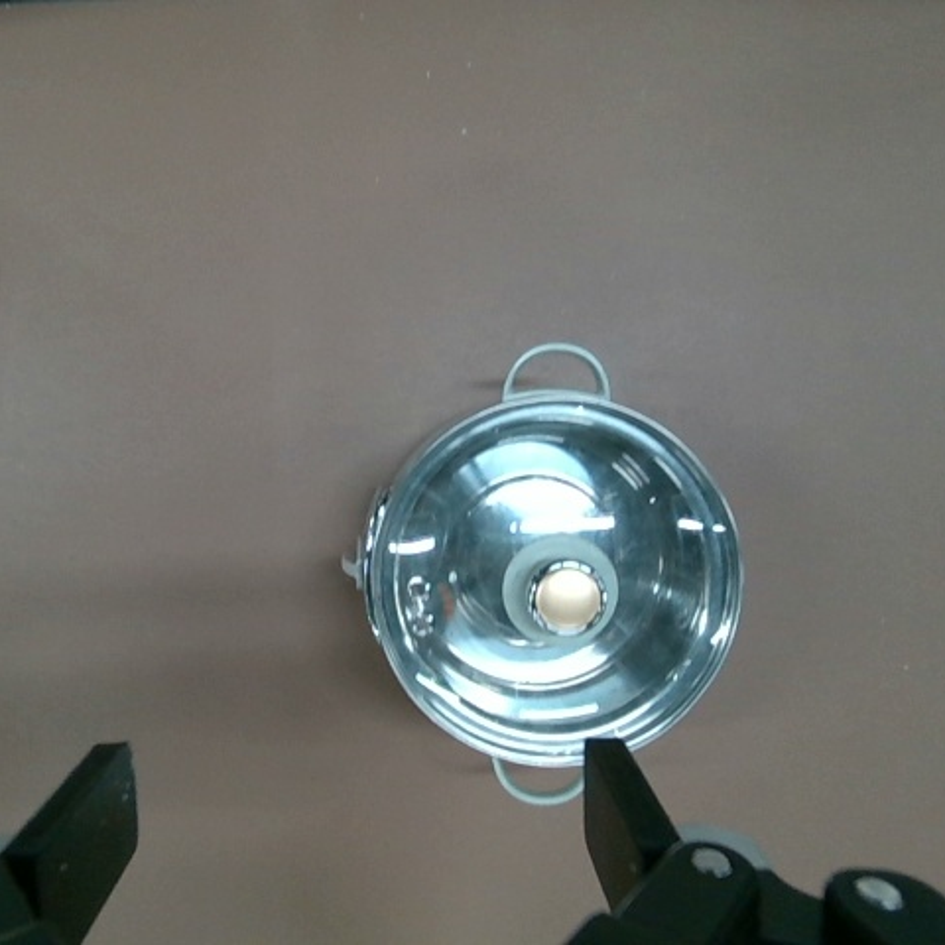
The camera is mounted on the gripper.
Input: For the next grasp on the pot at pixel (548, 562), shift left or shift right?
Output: Relative to my fingers, the pot is on my right.
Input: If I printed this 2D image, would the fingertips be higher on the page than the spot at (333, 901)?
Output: Yes.
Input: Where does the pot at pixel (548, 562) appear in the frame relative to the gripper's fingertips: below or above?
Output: In the frame, the pot at pixel (548, 562) is above the gripper's fingertips.
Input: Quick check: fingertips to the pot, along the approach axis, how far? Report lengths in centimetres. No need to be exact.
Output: The pot lies ahead of the gripper tips, along the gripper axis, by 29 centimetres.
